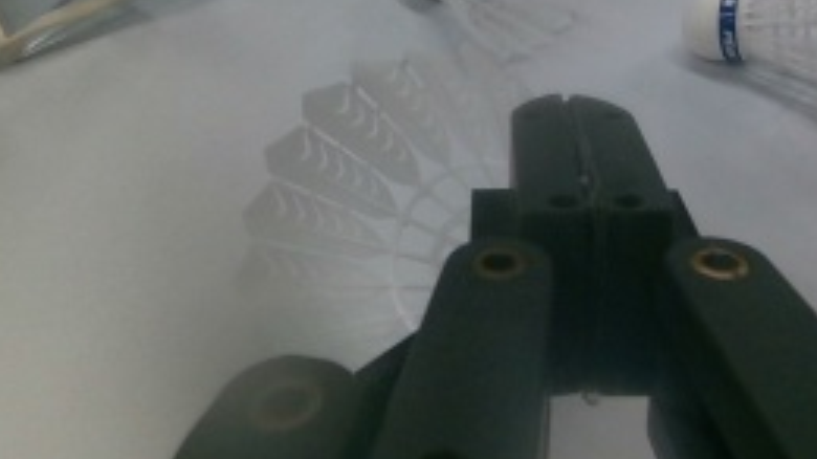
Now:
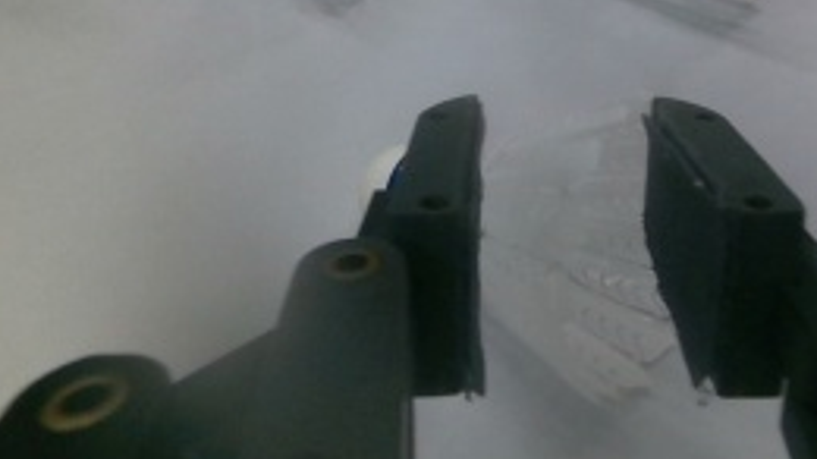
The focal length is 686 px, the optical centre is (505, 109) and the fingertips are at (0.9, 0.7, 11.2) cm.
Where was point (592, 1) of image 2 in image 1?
[736, 97]
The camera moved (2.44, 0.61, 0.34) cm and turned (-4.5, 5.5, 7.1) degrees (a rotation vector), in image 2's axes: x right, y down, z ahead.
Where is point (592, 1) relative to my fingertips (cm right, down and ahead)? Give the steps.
Same point in image 1: (736, 97)
Lens distortion: small
Corrected for the turn = (736, 97) rotated by (4.5, -5.5, -7.1) degrees = (660, 20)
Disparity in x = 660 - 592 = 68 px
Pixels from centre = 660 - 505 = 155 px
Depth = (focal length × move right - pixels from centre × move ahead) / disparity = (686 × 2.44 - 155 × 0.34) / 68 = (1673.84 - 52.7) / 68 = 1621.14 / 68 = 23.8 cm
Right of the camera = (x - centre x) × depth / focal length = (592 - 505) × 23.8 / 686 = 3.0 cm
Down from the camera = (y - centre y) × depth / focal length = (1 - 109) × 23.8 / 686 = -3.7 cm
From the fingertips = (right, down, depth) - fingertips = (3.0, -3.7, 23.8) - (0.9, 0.7, 11.2) = (2.1, -4.4, 12.6) cm
Between the fingers? no
